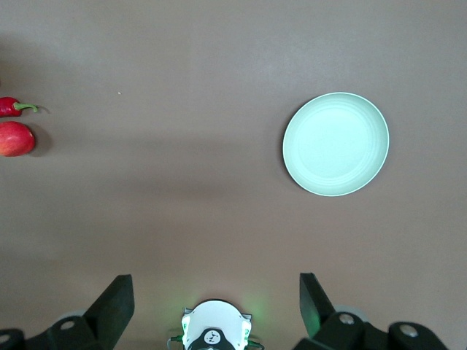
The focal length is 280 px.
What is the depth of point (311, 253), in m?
0.696
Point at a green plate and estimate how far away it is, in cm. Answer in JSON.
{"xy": [336, 144], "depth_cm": 61.7}
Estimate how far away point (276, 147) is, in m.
0.631
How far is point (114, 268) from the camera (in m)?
0.741
